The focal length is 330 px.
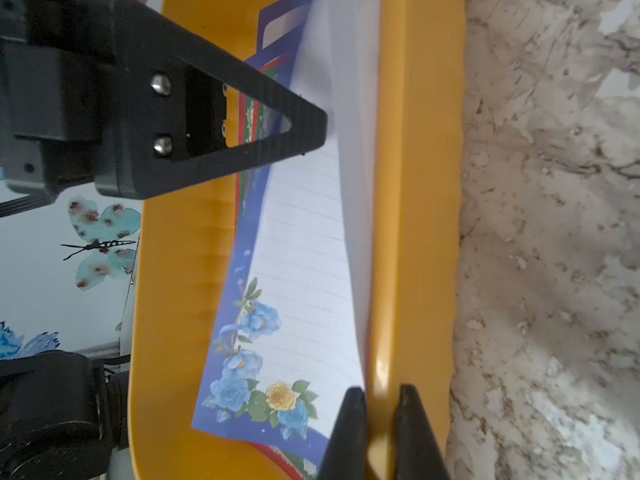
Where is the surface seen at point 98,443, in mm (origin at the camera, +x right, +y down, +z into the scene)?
(-174, 152, 305)

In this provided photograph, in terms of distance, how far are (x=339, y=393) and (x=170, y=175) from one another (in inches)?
4.30

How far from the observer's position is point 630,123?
0.093 meters

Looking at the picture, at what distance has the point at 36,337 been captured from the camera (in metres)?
0.595

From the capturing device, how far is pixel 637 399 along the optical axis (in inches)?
3.65

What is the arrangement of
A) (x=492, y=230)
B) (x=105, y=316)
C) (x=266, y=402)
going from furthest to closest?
(x=105, y=316) > (x=266, y=402) > (x=492, y=230)

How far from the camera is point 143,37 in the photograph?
109mm

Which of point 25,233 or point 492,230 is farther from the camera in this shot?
point 25,233

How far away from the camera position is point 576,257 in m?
0.106

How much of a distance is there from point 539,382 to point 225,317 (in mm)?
155

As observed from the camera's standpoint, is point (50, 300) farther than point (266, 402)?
Yes

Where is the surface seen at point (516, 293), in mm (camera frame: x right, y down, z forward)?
(79, 20, 122)

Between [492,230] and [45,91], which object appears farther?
[492,230]

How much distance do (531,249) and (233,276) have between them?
14.7 centimetres

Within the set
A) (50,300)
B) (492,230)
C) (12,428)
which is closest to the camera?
(492,230)

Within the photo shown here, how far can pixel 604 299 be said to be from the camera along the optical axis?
9.9 centimetres

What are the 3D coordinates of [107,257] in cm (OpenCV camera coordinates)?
(-33.1, 2.4, 58.6)

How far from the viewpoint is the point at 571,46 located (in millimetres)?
106

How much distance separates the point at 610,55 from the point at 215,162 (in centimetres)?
14.6

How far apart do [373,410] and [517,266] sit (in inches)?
3.26

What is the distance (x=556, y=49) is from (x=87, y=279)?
0.671 meters

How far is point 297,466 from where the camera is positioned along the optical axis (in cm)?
17.6

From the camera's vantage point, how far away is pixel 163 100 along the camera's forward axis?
117 mm
